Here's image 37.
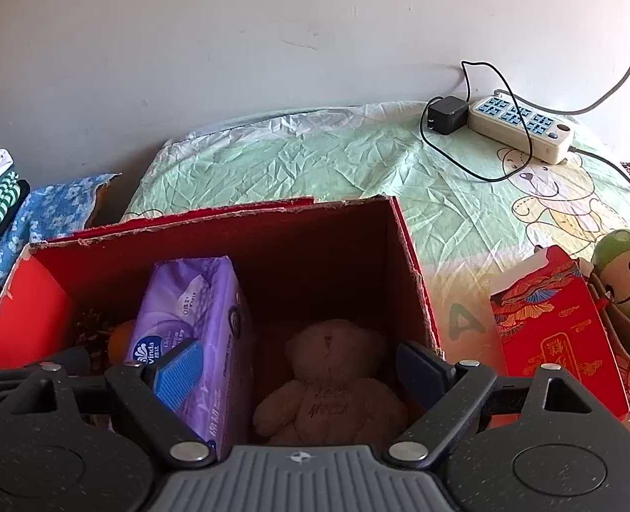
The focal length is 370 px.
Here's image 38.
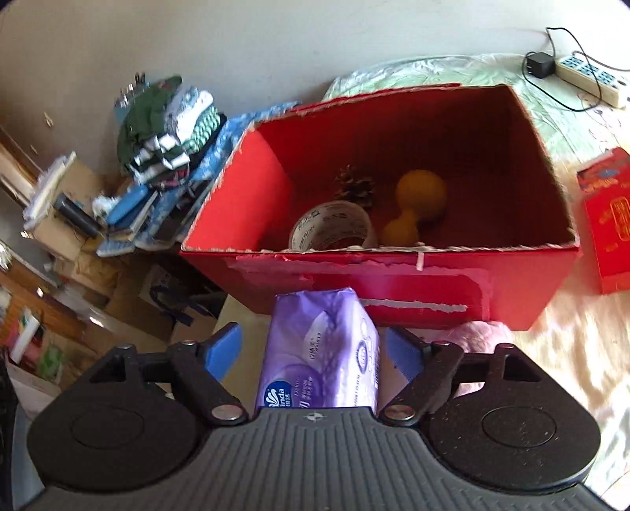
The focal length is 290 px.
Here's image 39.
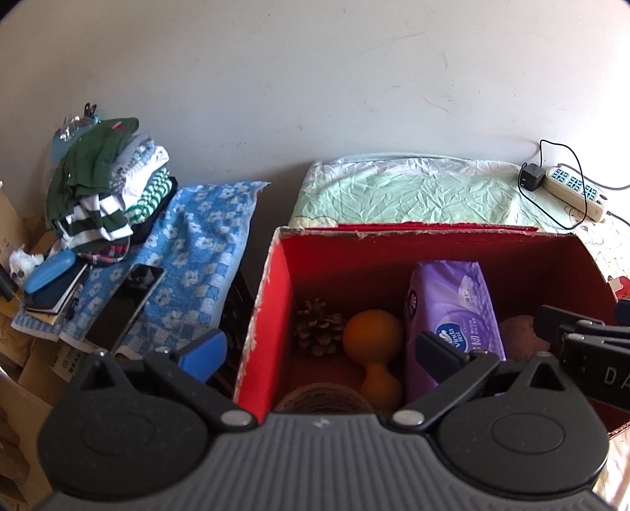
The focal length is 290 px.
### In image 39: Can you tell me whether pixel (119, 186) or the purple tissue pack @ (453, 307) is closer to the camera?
purple tissue pack @ (453, 307)

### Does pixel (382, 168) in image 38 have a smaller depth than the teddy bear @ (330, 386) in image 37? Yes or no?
no

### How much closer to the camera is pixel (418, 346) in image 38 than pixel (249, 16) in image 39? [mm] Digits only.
304

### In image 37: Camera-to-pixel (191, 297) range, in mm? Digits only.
228

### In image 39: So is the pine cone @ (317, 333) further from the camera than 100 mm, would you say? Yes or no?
yes

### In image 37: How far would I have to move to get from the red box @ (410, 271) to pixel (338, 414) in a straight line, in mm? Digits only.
104

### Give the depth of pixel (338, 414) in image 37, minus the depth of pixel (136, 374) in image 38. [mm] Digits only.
157

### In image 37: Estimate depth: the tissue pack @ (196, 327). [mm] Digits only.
211

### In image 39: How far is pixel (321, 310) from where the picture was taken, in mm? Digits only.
277

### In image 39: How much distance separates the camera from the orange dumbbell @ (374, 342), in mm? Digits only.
241

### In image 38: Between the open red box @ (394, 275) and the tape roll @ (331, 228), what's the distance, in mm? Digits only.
137

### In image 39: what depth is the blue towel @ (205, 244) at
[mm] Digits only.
448

